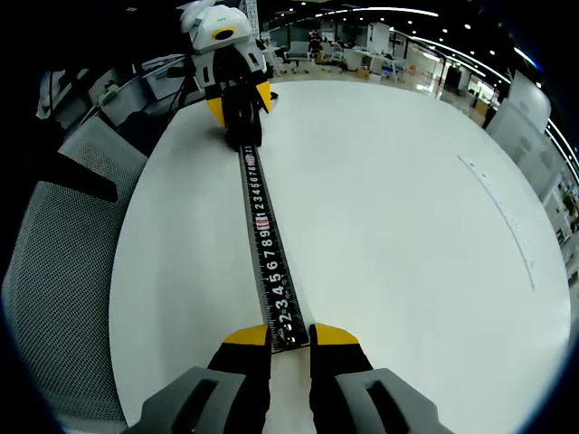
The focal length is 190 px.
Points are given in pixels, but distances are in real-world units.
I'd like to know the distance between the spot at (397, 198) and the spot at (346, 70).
430.1 centimetres
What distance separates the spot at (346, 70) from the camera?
280.6 centimetres
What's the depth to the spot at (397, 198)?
18.4 centimetres
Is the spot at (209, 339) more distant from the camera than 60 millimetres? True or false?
true
